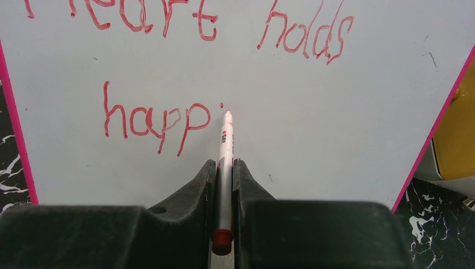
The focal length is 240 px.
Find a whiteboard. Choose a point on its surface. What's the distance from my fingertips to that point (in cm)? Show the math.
Where the fingertips would meet: at (225, 165), depth ≈ 14.9 cm
Whiteboard: at (334, 97), depth ≈ 23.5 cm
Ahead = object depth - fingertip depth = 23.5 - 14.9 = 8.6 cm
Right of the fingertips ≈ 10.1 cm
Down from the fingertips ≈ -5.6 cm
Straight-line distance = √(ahead² + right² + down²) = √(8.6² + 10.1² + (-5.6)²) = 14.4 cm
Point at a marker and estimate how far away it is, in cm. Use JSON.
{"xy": [222, 235], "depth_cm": 10.0}
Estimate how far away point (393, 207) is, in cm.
30.9
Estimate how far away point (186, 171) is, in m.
0.246
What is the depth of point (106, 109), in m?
0.210
